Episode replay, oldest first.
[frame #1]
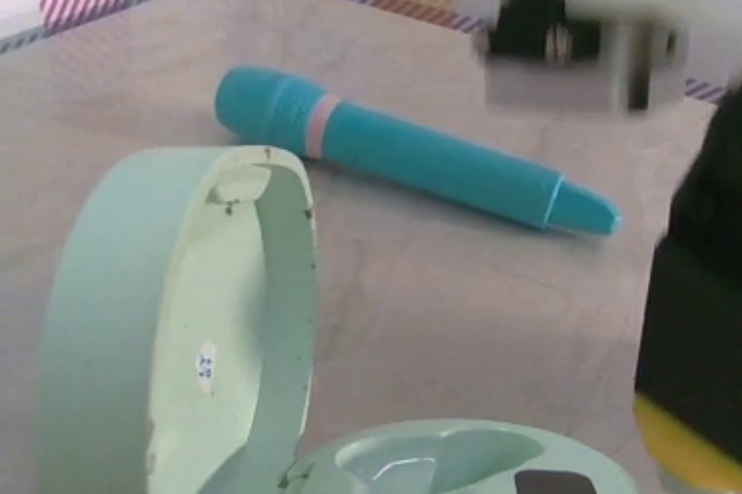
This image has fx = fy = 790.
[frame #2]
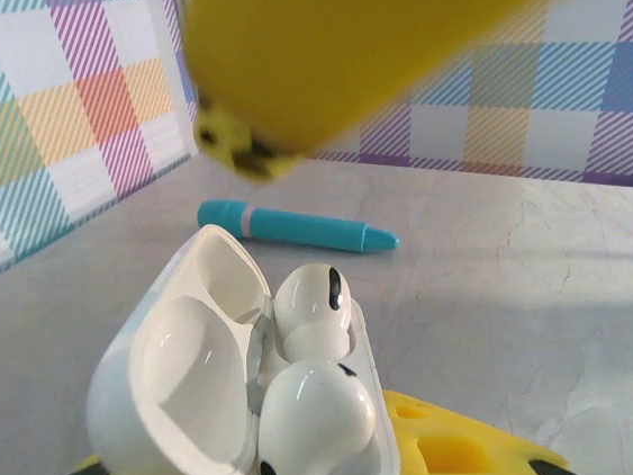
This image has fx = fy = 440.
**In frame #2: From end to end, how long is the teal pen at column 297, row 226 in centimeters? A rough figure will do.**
23 centimeters

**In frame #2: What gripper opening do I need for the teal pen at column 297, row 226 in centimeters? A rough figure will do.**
4 centimeters

